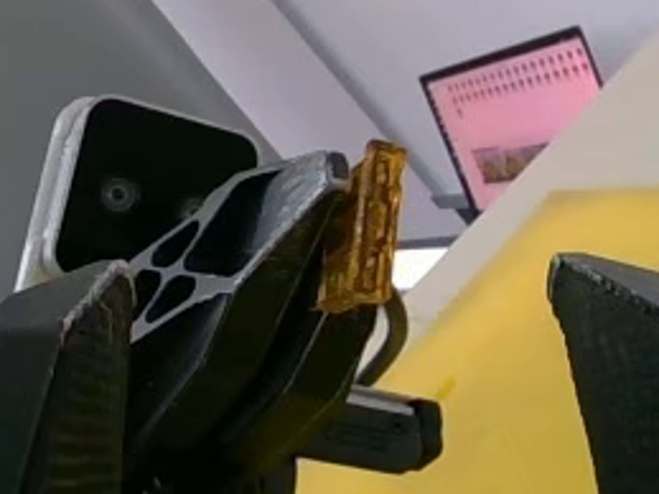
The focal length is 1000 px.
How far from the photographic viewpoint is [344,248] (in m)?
0.112

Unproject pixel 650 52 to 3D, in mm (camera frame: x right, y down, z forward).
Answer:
(246, -150, 792)

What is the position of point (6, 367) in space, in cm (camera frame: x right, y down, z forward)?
(-2.3, 0.9, 7.1)

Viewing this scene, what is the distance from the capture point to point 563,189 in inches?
26.03

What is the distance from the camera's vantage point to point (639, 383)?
0.291 feet

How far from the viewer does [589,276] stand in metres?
0.108

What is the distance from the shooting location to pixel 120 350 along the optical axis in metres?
0.098

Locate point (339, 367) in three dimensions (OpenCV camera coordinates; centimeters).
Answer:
(0.1, 1.5, 12.2)

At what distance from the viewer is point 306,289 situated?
0.388 feet

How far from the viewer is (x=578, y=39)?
1052 mm

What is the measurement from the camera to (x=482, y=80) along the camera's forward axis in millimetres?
1227

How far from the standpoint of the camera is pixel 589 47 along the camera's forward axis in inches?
41.69

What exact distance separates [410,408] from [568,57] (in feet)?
3.123

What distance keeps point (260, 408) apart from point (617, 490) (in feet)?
0.151

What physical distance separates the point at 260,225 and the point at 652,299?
0.050 metres

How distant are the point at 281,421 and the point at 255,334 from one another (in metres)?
0.015

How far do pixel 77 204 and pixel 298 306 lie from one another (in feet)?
0.300
